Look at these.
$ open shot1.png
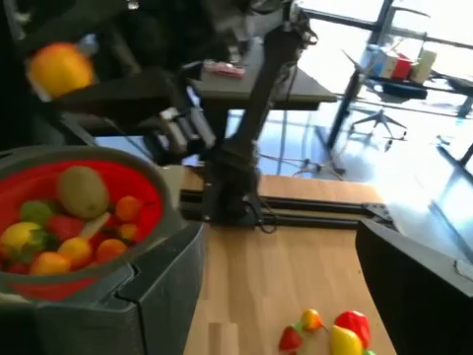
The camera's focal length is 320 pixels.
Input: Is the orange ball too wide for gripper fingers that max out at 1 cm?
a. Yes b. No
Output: a
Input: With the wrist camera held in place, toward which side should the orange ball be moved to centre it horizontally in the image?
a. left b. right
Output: b
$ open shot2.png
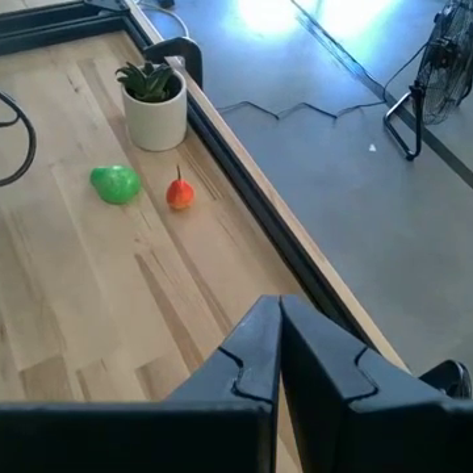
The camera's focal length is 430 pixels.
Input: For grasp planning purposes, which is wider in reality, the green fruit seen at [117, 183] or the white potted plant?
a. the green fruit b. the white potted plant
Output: b
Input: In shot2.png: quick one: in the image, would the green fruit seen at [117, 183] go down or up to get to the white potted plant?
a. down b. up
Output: b
